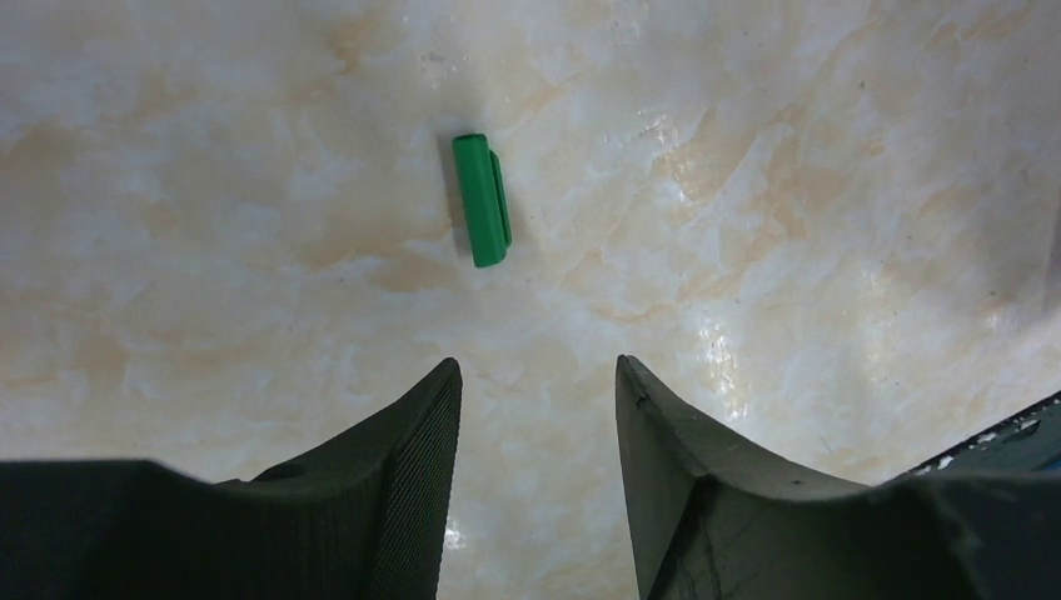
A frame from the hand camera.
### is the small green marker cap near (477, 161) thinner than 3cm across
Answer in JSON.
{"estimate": true}

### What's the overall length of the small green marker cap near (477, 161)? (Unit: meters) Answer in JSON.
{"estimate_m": 0.04}

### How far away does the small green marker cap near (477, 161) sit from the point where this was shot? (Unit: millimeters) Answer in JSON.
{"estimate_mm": 166}

